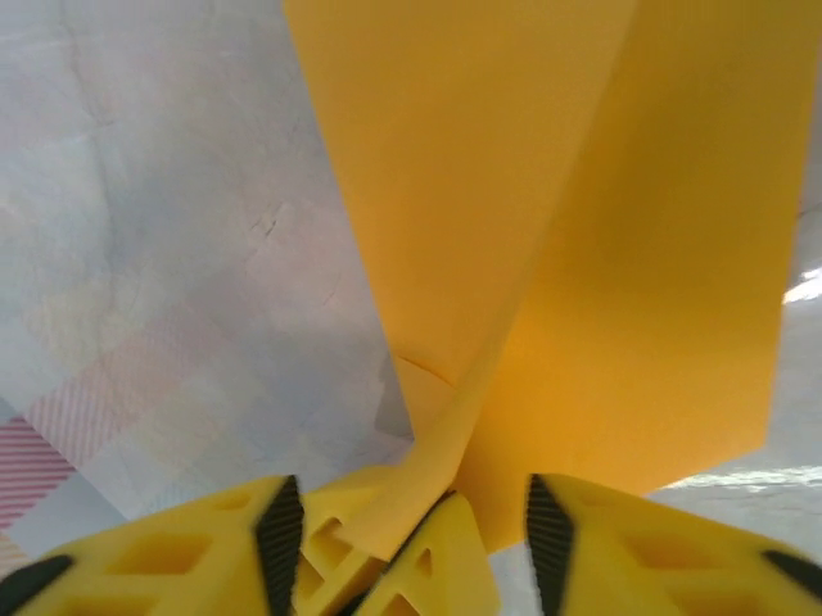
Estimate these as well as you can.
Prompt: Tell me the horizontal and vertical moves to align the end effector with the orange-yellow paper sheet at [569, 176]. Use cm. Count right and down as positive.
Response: [3.1, -5.2]

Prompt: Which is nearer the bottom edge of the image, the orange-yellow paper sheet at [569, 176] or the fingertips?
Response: the fingertips

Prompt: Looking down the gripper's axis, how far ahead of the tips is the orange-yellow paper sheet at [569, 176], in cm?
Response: 3.3

